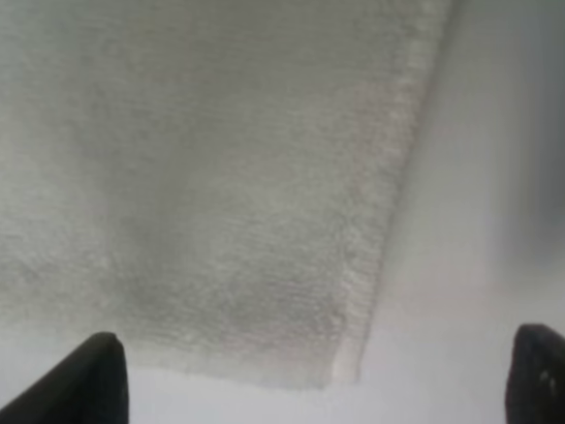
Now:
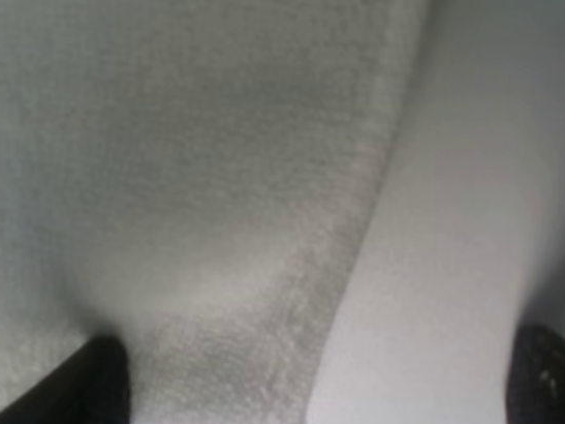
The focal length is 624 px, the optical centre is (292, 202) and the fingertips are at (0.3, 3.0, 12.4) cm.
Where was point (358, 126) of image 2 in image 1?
[396, 81]
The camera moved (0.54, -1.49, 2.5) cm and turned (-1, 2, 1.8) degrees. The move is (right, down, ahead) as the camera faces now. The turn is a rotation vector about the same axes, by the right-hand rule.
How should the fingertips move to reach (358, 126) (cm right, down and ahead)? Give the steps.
Match in image 1: (396, 81)
Lens distortion: small
Without the rotation = (396, 81) rotated by (1, -2, -1.8) degrees = (370, 67)
Disparity in y = 67 - 126 = -59 px
Pixels from centre = 67 - 202 = -135 px
Depth = (focal length · move down - pixels from centre · move ahead) / disparity = (624 · (-1.49) - (-135) · 2.5) / (-59) = (-929.76 - (-337.5)) / (-59) = -592.26 / (-59) = 10.0 cm
Right of the camera = (x - centre x) · depth / focal length = (358 - 292) · 10.0 / 624 = 1.1 cm
Down from the camera = (y - centre y) · depth / focal length = (126 - 202) · 10.0 / 624 = -1.2 cm
Offset = (right, down, depth) - fingertips = (1.1, -1.2, 10.0) - (0.3, 3.0, 12.4) = (0.8, -4.2, -2.4) cm
Would the fingertips close on that exact spot? no
